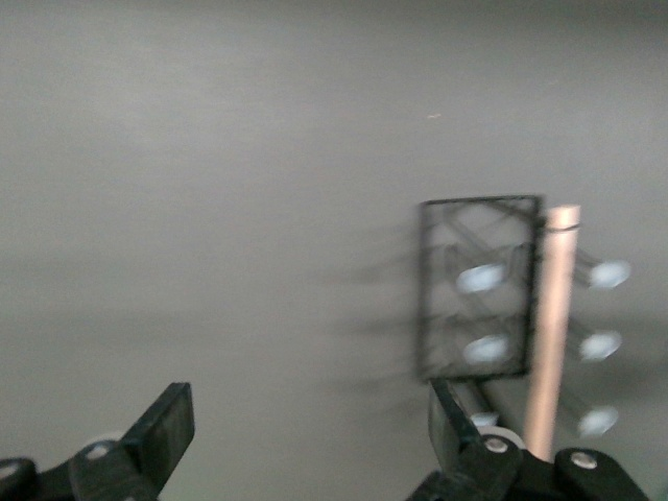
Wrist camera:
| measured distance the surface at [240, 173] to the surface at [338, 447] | 0.372m. |
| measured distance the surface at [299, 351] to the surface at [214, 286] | 0.130m. |
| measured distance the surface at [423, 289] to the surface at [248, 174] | 0.243m. |
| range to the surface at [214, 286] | 0.483m. |
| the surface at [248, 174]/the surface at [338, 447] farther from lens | The surface at [338, 447]. |
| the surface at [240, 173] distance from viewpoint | 0.453m. |
